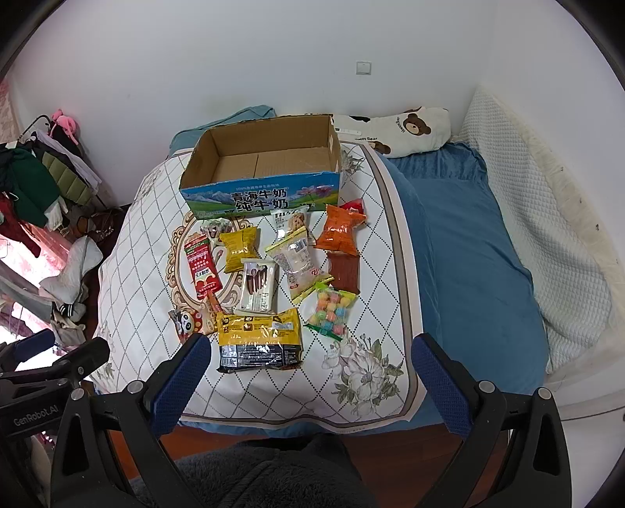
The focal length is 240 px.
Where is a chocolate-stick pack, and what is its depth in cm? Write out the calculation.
Location: (258, 287)
Edges: (255, 313), (259, 260)
Size in the image = √((259 − 255)² + (313 − 260)²) = 53 px
True size ≈ 9.6 cm
Distance = focal length × true size / size in the image = 240 × 9.6 / 53 = 43.5 cm
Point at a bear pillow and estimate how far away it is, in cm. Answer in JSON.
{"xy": [406, 129], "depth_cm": 102.9}
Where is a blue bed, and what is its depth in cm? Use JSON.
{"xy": [469, 254], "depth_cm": 76.5}
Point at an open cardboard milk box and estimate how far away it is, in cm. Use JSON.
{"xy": [266, 164], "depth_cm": 55.9}
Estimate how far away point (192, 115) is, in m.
1.113
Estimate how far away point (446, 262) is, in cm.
75.9
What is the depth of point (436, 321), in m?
0.412
